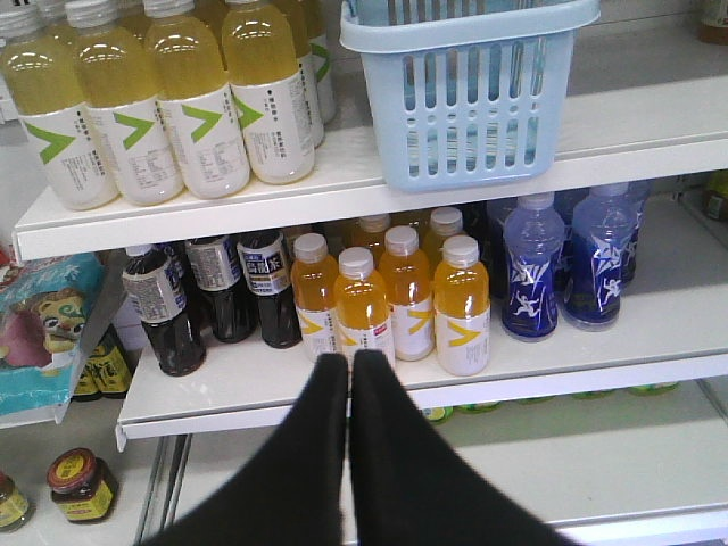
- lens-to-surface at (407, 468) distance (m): 0.074
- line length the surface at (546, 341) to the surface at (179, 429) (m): 0.493
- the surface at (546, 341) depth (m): 0.742
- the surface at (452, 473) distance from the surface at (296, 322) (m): 0.710
